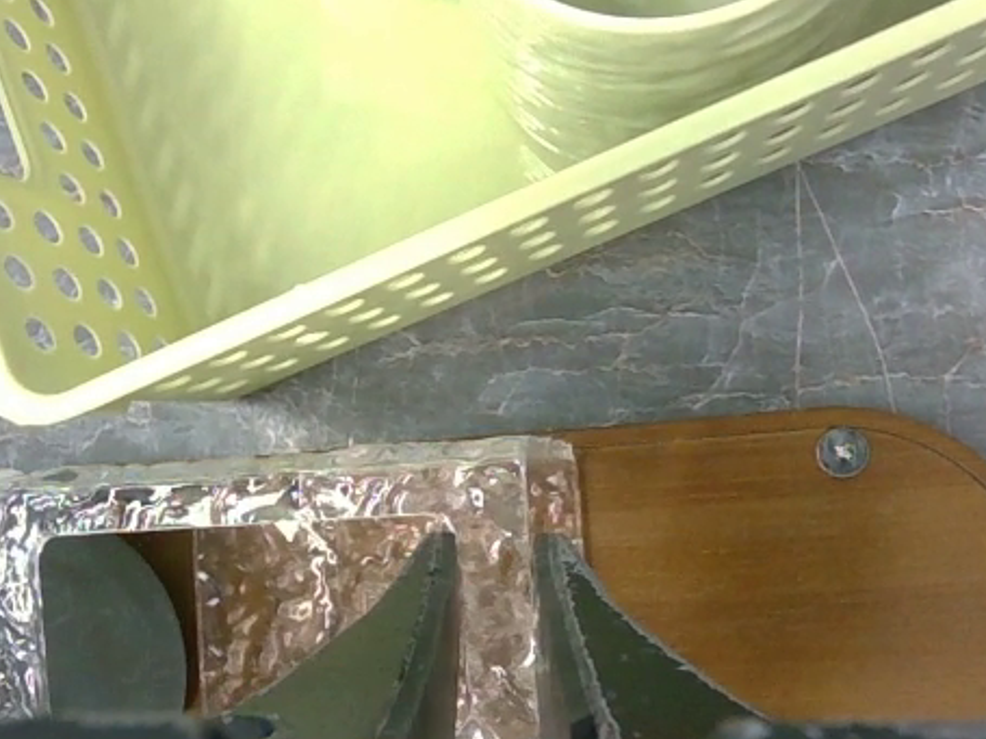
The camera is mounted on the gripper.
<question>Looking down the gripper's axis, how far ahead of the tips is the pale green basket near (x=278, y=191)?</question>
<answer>14.2 centimeters</answer>
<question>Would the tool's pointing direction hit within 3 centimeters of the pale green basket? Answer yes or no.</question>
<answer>no</answer>
